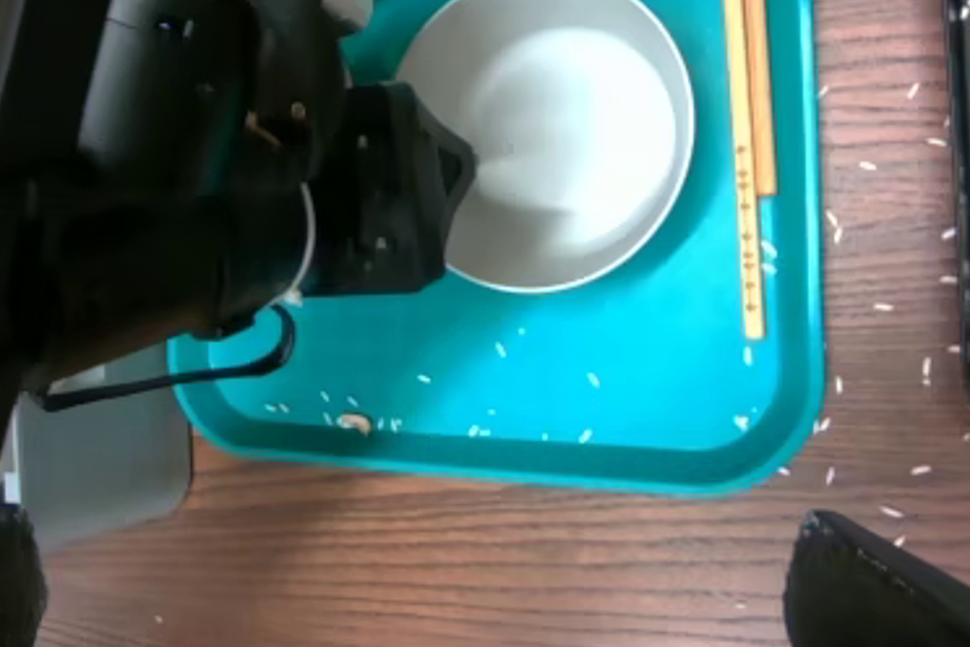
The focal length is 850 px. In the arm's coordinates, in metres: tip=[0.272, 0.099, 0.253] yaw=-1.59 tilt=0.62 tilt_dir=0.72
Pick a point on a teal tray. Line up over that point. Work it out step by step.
Teal tray: at (692, 416)
Spot straight below the gripper: (700, 344)
Error right in the picture ≈ -0.003 m
Error up in the picture ≈ -0.028 m
Picture right, in the arm's axes = (cos(yaw), sin(yaw)) = (cos(-1.59), sin(-1.59)) = (-0.019, -1.000)
Picture up, in the arm's axes = (-sin(yaw), cos(yaw)) = (1.000, -0.019)
Move = error right * picture right + error up * picture up = -0.003 * (-0.019, -1.000) + (-0.028) * (1.000, -0.019) = (-0.028, 0.004) m
New position = tip + move = (0.272, 0.099) + (-0.028, 0.004) = (0.244, 0.103) m
Distance to move = sqrt((-0.028)^2 + 0.004^2) = 0.028 m
Lined up to begin with (within 0.02 m)? 0.028 >= 0.02, so no
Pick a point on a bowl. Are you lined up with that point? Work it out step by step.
Bowl: at (541, 66)
Spot straight below the gripper: (700, 344)
Error right in the picture ≈ -0.065 m
Error up in the picture ≈ 0.114 m
Picture right, in the arm's axes = (cos(yaw), sin(yaw)) = (cos(-1.59), sin(-1.59)) = (-0.019, -1.000)
Picture up, in the arm's axes = (-sin(yaw), cos(yaw)) = (1.000, -0.019)
Move = error right * picture right + error up * picture up = -0.065 * (-0.019, -1.000) + 0.114 * (1.000, -0.019) = (0.115, 0.063) m
New position = tip + move = (0.272, 0.099) + (0.115, 0.063) = (0.387, 0.162) m
Distance to move = sqrt(0.115^2 + 0.063^2) = 0.131 m
Lined up (within 0.02 m)? 0.131 >= 0.02, so no
